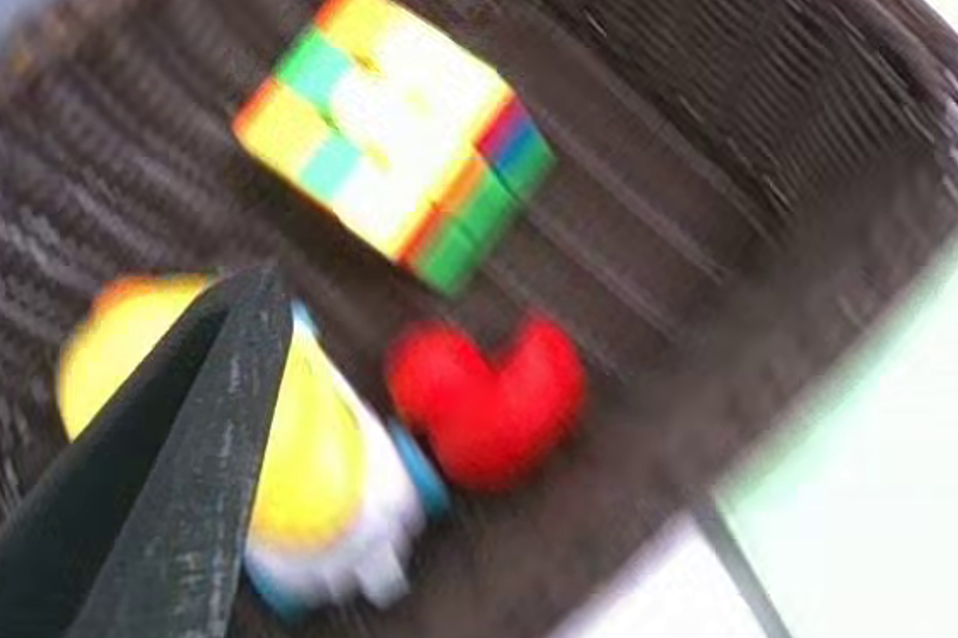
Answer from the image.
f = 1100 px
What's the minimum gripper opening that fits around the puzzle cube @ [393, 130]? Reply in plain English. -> About 8.1 centimetres.
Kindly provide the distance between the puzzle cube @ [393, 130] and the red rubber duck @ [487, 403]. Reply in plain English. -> Roughly 8.0 centimetres.
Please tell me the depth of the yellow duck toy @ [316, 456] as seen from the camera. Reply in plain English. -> Approximately 27.6 centimetres.
